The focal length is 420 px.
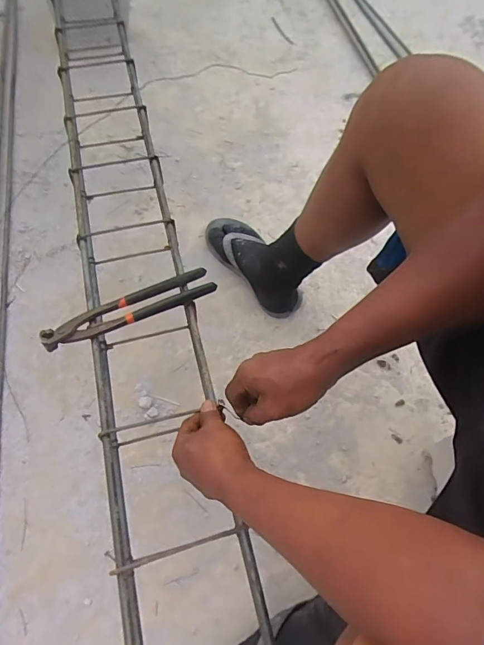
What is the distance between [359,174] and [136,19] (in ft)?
4.090

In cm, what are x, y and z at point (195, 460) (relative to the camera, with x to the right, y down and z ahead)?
(-4.5, 13.2, 40.4)

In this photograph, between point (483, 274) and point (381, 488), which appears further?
point (381, 488)

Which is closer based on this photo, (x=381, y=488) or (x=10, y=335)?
(x=381, y=488)

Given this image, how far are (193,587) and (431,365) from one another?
0.451 metres

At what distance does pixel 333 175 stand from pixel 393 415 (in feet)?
1.458

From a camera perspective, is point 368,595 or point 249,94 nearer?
point 368,595

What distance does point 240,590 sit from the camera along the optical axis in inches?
23.73

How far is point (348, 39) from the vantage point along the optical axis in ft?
4.252

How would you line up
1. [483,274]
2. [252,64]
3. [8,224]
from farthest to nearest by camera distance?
[252,64] → [8,224] → [483,274]

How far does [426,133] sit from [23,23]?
4.859ft

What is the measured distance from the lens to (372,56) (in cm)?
128.6

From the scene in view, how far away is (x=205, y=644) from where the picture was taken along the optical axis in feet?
1.886

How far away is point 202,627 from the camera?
58.3cm

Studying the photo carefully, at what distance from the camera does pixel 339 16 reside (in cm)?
136.2

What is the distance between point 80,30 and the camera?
3.384 ft

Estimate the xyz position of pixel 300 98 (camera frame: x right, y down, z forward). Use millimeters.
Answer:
(157, -597, 1123)

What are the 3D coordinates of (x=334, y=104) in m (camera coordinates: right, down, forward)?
(0.251, -0.594, 1.147)

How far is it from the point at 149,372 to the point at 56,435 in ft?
0.596

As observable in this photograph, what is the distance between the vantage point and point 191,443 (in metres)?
0.419

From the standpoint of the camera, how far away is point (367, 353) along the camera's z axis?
38.3 centimetres

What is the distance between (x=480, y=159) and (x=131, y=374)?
1.991 ft

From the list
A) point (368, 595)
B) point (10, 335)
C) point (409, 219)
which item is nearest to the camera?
point (368, 595)
